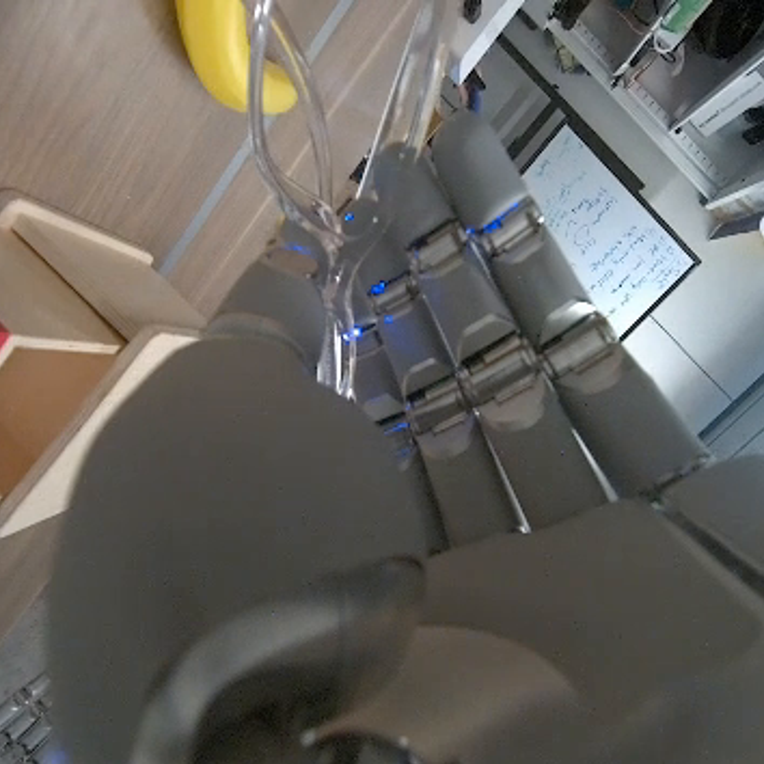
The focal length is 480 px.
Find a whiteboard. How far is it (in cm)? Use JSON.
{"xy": [626, 255], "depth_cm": 203.7}
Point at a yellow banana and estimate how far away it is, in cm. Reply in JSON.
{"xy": [223, 85], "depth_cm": 30.3}
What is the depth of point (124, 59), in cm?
26.6
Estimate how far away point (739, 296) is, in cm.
226.2
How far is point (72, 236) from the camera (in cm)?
30.5
